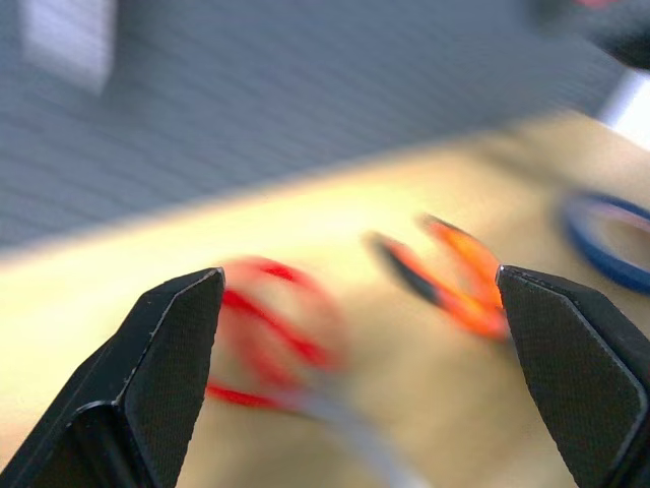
Estimate depth: the pliers at pixel x=473, y=311. Use m. Round it. Format: JSON
=> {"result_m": 0.24}
How far back from the lens is the scissors at pixel x=274, y=326, in m? Round it. Format: JSON
=> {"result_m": 0.22}
For the point at x=114, y=56 and the point at x=575, y=437, which is farther from the camera? Format: JSON
=> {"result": "point at x=114, y=56"}
Can you tell if the point at x=190, y=412 is more than 0.2m away from the camera? Format: JSON
=> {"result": false}
Figure out whether the point at x=406, y=259 or the point at x=91, y=195 is nearer the camera. Format: JSON
=> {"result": "point at x=91, y=195"}
In this picture, how far from the camera is the point at x=223, y=199, in m? Round it. Format: JSON
=> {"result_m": 0.29}
what is distance between the point at x=91, y=195 and the point at x=406, y=259
Use m. Round it. Format: JSON
=> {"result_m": 0.20}
distance camera the point at x=195, y=350
Use m. Round it. Format: JSON
=> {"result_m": 0.08}
